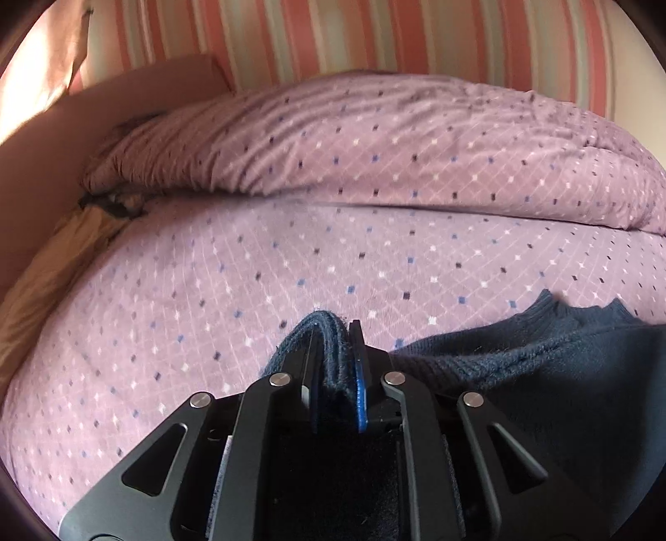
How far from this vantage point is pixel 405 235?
29.4 centimetres

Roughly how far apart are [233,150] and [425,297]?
1.168 feet

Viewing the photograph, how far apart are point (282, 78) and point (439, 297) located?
1.373m

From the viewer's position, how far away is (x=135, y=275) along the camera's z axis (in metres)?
0.320

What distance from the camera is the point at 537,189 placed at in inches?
9.92

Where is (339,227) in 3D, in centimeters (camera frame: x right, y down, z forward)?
(0.8, -4.9, 32.3)

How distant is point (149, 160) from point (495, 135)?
66.5 centimetres

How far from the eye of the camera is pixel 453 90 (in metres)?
0.351

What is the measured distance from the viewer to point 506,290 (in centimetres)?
20.9

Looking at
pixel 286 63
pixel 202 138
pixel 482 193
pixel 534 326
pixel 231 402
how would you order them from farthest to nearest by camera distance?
pixel 286 63, pixel 202 138, pixel 482 193, pixel 534 326, pixel 231 402

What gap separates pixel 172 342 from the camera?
224mm

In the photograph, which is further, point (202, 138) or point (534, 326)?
point (202, 138)

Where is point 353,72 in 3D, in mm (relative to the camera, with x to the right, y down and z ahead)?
(58, -565, 592)

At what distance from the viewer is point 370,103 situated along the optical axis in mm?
329

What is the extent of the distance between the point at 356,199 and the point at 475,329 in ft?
0.779

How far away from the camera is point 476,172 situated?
0.901 feet

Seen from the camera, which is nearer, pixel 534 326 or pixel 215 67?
pixel 534 326

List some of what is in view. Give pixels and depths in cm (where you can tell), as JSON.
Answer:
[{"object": "bed", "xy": [291, 271], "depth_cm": 27.5}, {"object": "heaped duvet", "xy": [375, 137], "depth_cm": 30.6}, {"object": "tan pillow", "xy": [50, 271]}, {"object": "navy knitted sweater", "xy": [541, 375]}]
